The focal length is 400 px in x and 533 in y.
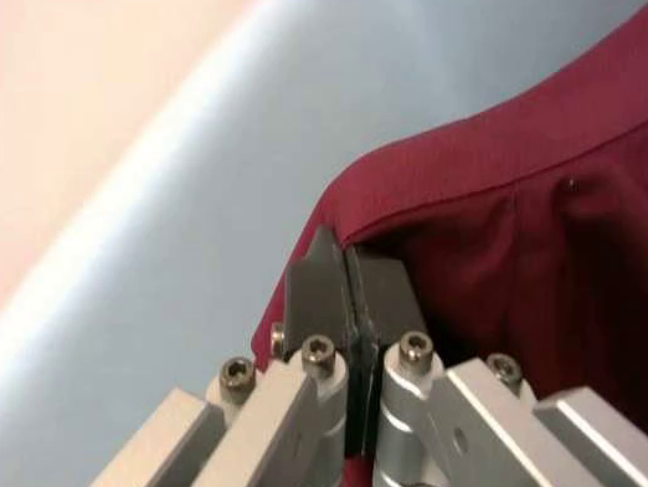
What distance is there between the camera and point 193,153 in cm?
36.2

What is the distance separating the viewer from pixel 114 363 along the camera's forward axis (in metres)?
0.286

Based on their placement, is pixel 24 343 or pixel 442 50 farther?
pixel 442 50

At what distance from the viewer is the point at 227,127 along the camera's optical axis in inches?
15.32

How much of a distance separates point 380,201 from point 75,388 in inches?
9.87

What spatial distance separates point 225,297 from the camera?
352mm

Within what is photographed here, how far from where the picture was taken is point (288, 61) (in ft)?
1.490

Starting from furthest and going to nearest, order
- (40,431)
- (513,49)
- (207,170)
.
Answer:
1. (513,49)
2. (207,170)
3. (40,431)

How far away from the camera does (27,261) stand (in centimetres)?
36.6

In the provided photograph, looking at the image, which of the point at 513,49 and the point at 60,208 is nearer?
the point at 60,208

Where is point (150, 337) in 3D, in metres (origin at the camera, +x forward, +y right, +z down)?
(0.305, -0.137, 0.055)

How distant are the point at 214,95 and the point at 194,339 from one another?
0.602 feet

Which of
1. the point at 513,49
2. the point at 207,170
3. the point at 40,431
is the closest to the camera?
the point at 40,431

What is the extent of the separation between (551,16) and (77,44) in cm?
57.5

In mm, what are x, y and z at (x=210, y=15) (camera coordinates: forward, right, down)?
(557, -161, -240)

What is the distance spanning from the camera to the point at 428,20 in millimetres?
594

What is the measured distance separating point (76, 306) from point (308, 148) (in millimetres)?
260

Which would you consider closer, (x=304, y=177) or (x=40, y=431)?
(x=40, y=431)

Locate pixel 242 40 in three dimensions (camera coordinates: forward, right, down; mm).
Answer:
(439, -91, -167)

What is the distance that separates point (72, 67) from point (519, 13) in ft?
1.805

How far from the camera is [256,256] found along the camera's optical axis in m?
0.380

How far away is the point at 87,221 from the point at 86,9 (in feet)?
0.749

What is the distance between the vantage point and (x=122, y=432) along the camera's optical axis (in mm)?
280
